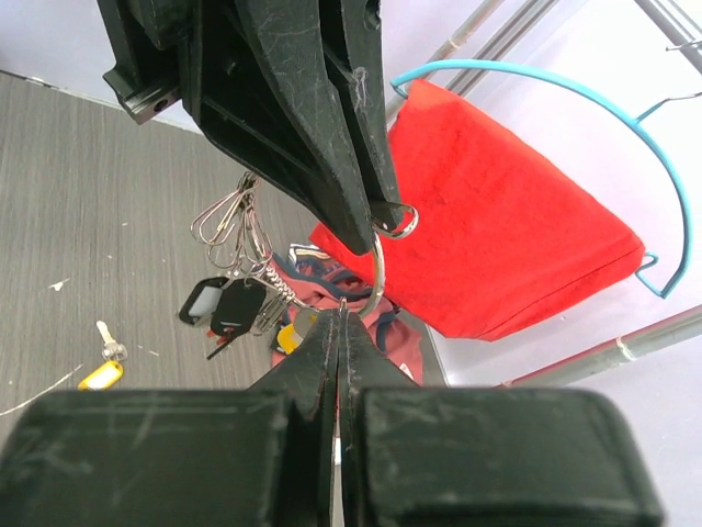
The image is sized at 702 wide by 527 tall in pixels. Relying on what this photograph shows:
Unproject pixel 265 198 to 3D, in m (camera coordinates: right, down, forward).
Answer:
(-0.138, -0.122, 0.751)

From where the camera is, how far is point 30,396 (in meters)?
0.411

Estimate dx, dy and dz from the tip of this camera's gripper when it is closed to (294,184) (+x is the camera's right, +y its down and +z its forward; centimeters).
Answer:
(-1.7, -4.9, 1.4)

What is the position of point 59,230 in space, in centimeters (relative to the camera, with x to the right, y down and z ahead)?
(-34.2, -4.6, 51.2)

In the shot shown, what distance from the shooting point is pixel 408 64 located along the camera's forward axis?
0.788 m

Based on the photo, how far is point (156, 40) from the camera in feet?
0.356

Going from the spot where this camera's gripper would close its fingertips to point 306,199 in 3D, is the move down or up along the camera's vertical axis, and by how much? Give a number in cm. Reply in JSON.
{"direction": "up", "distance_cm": 4.4}

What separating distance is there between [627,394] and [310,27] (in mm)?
661

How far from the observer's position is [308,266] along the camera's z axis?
2.241 feet

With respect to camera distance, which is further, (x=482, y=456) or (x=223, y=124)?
(x=223, y=124)

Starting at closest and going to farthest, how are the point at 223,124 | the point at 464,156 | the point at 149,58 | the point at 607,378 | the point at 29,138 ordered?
the point at 149,58
the point at 223,124
the point at 464,156
the point at 29,138
the point at 607,378

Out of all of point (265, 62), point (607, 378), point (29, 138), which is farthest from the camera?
point (607, 378)

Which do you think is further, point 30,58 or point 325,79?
point 30,58

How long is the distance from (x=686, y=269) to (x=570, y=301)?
12.7 centimetres

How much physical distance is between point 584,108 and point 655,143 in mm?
297

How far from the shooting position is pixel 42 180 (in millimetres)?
530

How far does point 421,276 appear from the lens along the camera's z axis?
1.799ft

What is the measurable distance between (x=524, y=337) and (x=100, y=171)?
68.7 cm

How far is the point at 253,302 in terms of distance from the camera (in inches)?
8.73

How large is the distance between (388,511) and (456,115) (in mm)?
442

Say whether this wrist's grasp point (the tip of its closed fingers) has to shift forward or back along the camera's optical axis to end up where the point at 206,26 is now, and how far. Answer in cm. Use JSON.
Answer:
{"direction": "back", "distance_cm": 4.1}

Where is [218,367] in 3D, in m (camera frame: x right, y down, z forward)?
(-0.159, 0.124, 0.540)

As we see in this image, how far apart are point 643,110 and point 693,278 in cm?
24.3

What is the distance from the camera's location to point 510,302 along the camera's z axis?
0.551 m

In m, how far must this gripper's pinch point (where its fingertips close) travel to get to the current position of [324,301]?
0.475

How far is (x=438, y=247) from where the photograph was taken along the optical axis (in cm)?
52.1
